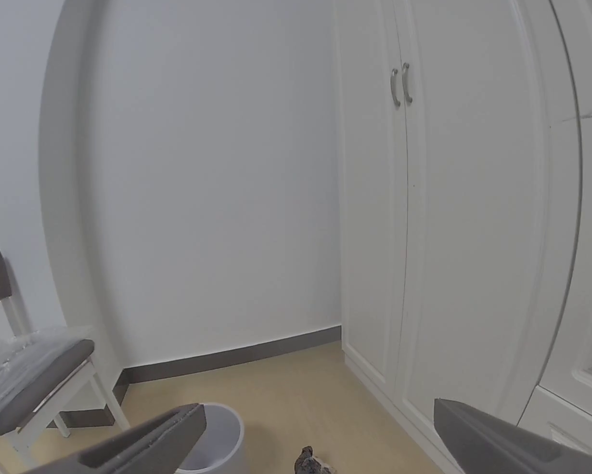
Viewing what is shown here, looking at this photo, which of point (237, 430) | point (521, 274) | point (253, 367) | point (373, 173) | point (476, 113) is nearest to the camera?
point (521, 274)

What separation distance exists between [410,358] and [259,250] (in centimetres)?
75.8

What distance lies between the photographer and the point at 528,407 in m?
0.26

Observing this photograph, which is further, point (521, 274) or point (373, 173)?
point (373, 173)

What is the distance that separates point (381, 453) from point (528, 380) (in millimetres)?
528

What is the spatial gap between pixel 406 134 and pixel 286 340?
1054 millimetres

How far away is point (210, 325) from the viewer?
1.07m

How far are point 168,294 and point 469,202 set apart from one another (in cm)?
111.4

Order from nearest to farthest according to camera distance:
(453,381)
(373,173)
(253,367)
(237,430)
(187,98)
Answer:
1. (453,381)
2. (237,430)
3. (373,173)
4. (187,98)
5. (253,367)

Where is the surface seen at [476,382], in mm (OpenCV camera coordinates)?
(391, 300, 393)

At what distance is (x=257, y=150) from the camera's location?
1063mm

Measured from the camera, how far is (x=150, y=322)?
986mm

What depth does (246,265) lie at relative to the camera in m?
1.10

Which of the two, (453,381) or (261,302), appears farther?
(261,302)

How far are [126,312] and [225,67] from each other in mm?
1131

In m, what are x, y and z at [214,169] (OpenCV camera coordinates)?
(-0.336, -0.286, 1.018)

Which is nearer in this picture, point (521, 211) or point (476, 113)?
point (521, 211)

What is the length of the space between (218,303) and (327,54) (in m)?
1.29

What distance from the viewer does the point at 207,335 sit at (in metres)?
1.07

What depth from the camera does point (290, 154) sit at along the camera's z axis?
3.630 ft

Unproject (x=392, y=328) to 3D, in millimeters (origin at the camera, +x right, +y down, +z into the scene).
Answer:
(297, 275, 692)

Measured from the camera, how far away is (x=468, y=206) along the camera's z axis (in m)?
0.43

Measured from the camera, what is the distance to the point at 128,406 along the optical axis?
801 millimetres
